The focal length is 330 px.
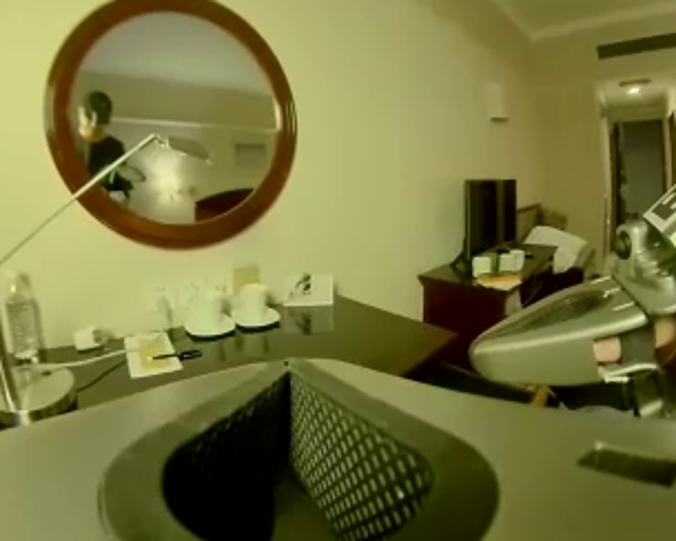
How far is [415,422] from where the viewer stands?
7.8 centimetres

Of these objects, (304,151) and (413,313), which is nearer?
(304,151)

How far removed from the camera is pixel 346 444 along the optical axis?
0.085 m

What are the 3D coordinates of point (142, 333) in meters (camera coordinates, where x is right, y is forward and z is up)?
(-0.537, 0.861, -0.198)

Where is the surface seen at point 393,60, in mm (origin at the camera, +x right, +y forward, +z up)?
(303, 1436, 996)

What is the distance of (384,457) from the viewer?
75mm

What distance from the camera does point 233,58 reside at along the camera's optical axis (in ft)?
2.951

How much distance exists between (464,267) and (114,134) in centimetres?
174.9

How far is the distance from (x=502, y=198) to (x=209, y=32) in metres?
1.904

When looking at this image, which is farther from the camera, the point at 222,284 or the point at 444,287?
the point at 444,287

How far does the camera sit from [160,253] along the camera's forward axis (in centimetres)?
87.5

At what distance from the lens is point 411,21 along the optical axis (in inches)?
59.07

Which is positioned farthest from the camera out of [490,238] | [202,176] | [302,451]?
[490,238]

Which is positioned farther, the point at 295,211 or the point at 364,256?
the point at 364,256

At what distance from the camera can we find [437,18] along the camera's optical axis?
1676mm

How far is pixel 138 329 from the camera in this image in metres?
0.870

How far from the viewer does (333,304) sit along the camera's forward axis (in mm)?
1185

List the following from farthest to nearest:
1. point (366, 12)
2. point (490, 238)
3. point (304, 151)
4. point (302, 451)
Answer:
point (490, 238) → point (366, 12) → point (304, 151) → point (302, 451)

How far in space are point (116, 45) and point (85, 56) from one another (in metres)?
0.095

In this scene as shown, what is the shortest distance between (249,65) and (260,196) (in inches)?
17.64

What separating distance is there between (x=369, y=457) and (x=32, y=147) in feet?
3.121

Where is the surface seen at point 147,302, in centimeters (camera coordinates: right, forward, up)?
(-53.4, 87.5, -11.0)

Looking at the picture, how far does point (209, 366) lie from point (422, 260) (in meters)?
1.298
